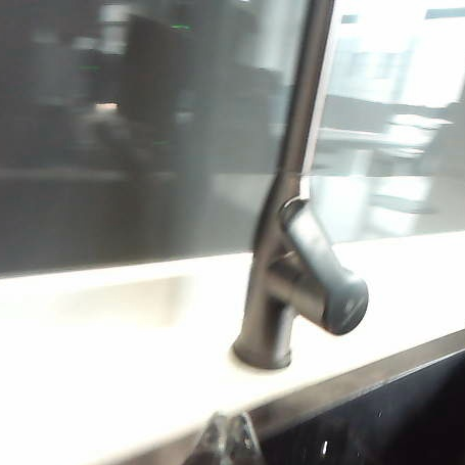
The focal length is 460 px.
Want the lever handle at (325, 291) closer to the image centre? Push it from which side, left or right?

right

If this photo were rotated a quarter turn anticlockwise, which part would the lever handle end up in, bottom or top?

top

